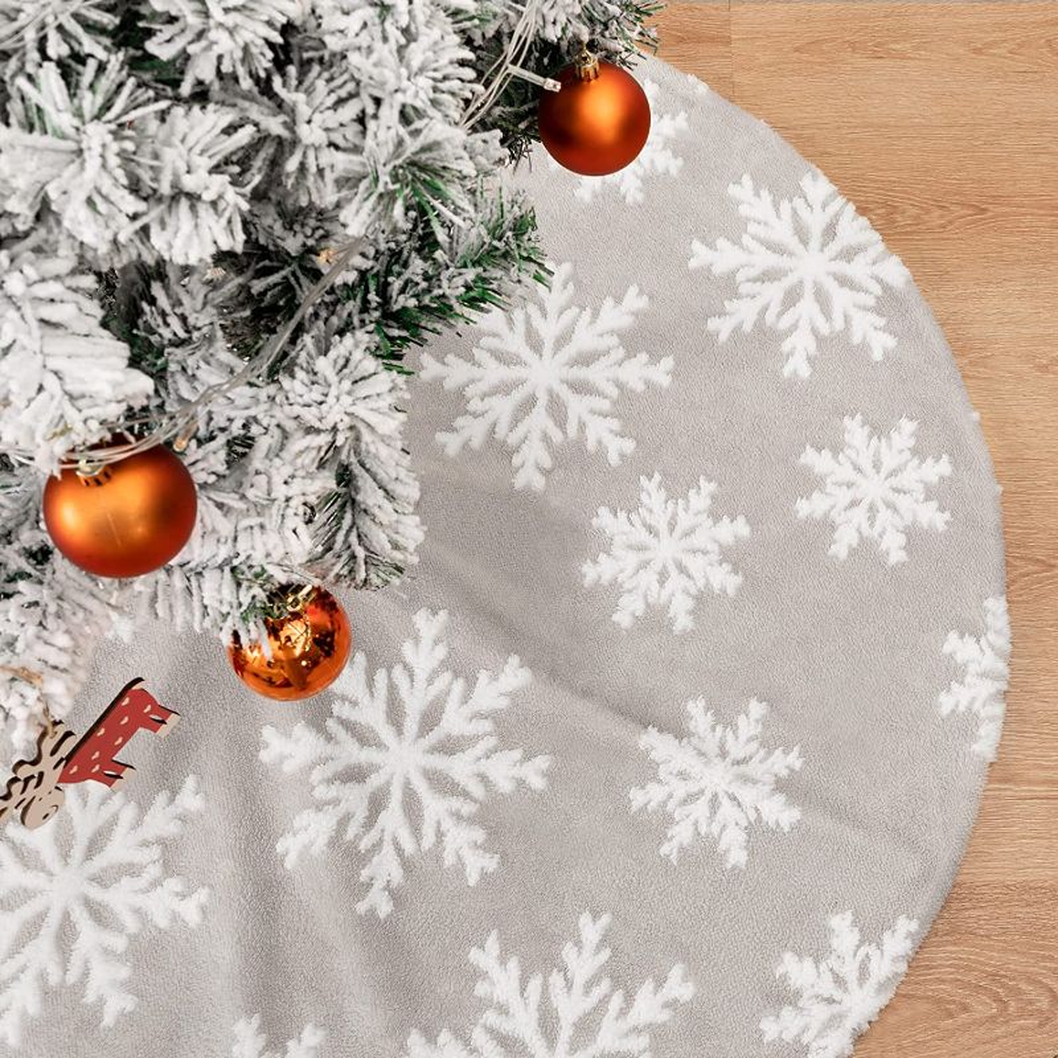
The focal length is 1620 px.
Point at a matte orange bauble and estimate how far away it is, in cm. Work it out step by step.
Pixel: (123, 513)
Endpoints: (48, 532), (195, 495)
Span in pixels = sqrt((195 - 48)^2 + (532 - 495)^2) = 152 px
True span ≈ 7.0 cm
Distance = focal length * true span / span in pixels = 1620 * 7.0 / 152 = 74.6 cm
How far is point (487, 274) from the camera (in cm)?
85.0
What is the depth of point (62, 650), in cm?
82.9
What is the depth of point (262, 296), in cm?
85.0
